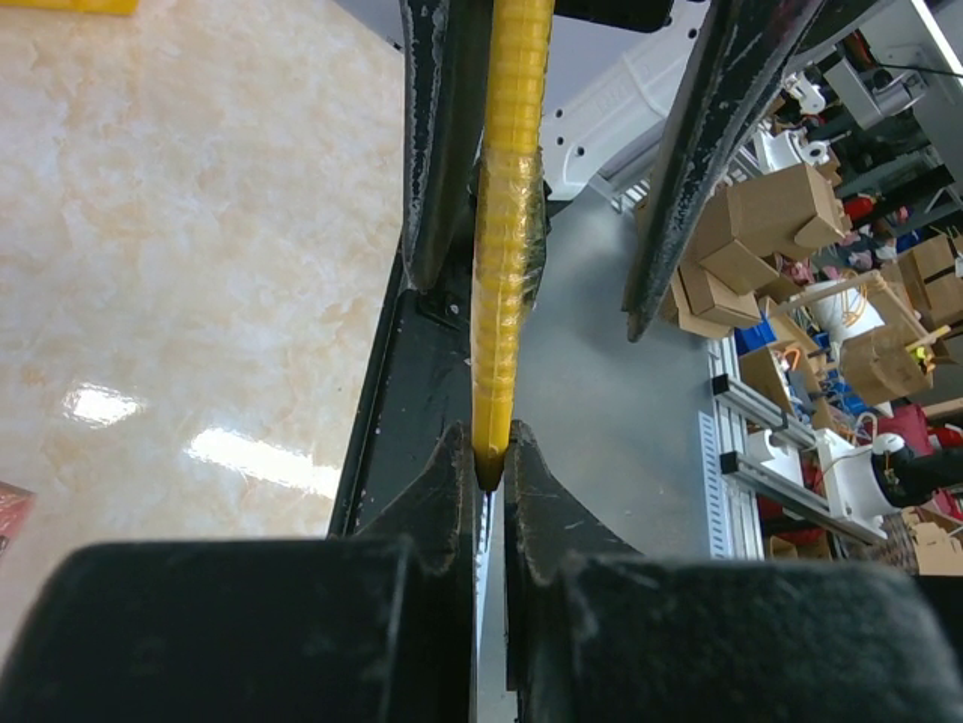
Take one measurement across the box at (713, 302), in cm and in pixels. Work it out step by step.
Actual size ≈ 6.0 cm
Edges: (703, 319), (725, 285)
Apparent size = √((725 − 703)² + (319 − 285)²) = 40 px
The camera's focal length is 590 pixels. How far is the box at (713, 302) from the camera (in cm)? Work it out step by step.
Distance from the camera = focal length × actual size ÷ apparent size = 590 × 6.0 ÷ 40 = 88.5 cm
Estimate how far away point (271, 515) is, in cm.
41.2
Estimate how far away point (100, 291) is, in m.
0.39
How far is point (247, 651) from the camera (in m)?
0.03
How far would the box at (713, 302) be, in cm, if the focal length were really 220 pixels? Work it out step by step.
Distance from the camera = focal length × actual size ÷ apparent size = 220 × 6.0 ÷ 40 = 33.0 cm
